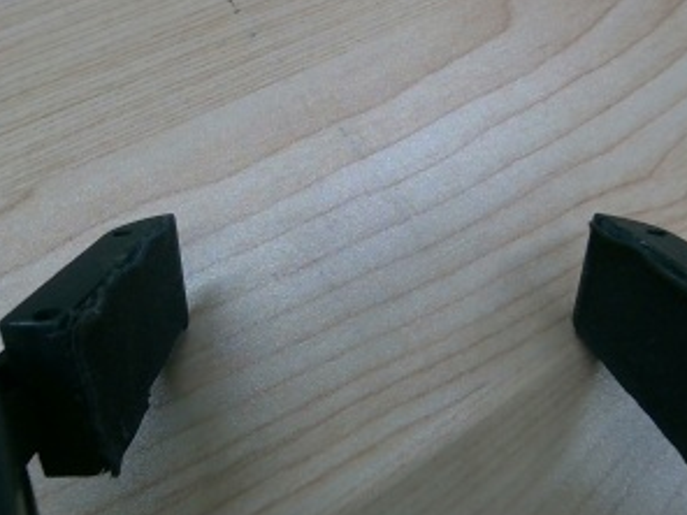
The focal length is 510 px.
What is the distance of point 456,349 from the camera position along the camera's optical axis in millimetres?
102

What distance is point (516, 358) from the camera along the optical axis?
0.331 ft

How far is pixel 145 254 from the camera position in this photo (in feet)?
0.254

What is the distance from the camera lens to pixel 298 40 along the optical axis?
0.442 ft

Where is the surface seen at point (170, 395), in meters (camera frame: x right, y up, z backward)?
(-0.034, -0.027, -0.099)

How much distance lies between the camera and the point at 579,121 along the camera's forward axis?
0.124 metres

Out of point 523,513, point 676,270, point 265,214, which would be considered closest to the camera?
point 676,270

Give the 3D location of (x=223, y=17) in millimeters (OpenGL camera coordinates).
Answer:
(-33, 66, -138)

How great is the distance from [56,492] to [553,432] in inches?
3.65

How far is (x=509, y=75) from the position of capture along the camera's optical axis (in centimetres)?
13.0

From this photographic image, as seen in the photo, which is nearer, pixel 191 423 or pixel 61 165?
pixel 191 423

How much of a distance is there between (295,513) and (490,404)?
4.2 cm

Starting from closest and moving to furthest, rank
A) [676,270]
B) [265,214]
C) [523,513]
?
1. [676,270]
2. [523,513]
3. [265,214]

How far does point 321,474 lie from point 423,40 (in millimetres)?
110

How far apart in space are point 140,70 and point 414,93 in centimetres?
7.1

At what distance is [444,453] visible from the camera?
0.094m

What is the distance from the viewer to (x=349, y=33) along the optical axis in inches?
5.34

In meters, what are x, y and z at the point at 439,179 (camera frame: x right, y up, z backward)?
(0.023, 0.018, -0.118)

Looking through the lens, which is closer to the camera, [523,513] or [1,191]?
[523,513]

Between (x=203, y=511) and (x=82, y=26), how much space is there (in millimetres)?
126

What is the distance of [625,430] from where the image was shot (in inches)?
3.75

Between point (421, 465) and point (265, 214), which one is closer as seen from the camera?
point (421, 465)

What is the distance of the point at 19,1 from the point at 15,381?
0.126 meters
